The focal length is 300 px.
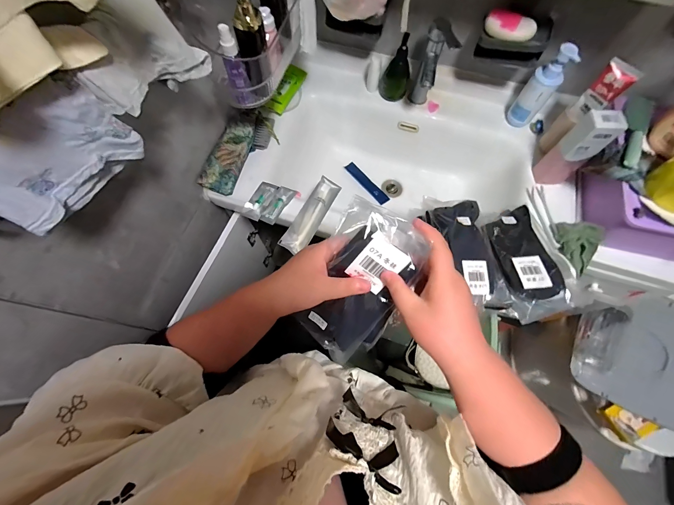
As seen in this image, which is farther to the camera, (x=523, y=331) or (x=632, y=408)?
(x=523, y=331)

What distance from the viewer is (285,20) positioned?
52.3cm

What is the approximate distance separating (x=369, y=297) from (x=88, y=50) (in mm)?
392

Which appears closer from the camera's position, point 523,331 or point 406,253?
point 406,253

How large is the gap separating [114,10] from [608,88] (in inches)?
31.55

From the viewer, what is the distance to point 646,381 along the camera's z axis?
77.1cm

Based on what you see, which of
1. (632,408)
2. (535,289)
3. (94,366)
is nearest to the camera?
(94,366)

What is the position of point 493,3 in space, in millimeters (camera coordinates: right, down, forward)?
(332, -528, 625)

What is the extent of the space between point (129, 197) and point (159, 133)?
0.130 metres

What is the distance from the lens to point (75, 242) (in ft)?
1.332

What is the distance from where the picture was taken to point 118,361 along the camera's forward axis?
267mm

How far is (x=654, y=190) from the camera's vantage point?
1.756 ft

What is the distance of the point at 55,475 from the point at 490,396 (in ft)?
0.998

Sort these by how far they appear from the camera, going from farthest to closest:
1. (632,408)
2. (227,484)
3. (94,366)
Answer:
1. (632,408)
2. (94,366)
3. (227,484)

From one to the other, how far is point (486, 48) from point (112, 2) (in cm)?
64.1

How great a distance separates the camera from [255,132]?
68.3 centimetres

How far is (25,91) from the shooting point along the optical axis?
0.257 m

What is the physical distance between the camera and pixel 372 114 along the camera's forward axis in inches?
31.63

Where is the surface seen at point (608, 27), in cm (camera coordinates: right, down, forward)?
(54.7, -45.4, 59.4)

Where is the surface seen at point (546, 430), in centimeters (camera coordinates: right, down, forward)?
(17.4, 14.8, 24.5)

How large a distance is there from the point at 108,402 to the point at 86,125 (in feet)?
0.931

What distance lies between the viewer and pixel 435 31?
2.005 feet

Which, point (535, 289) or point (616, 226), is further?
point (616, 226)
